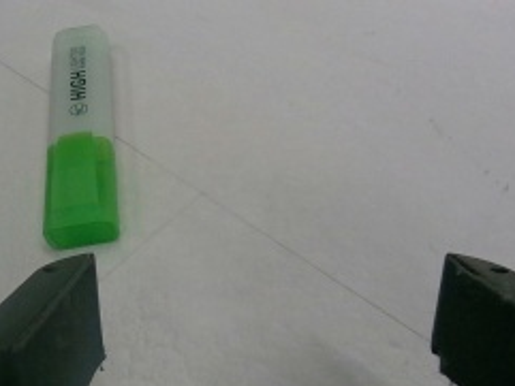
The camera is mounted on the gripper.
Measured across, the green highlighter comes to one inch.
Looking through the camera, the green highlighter is about six inches away.
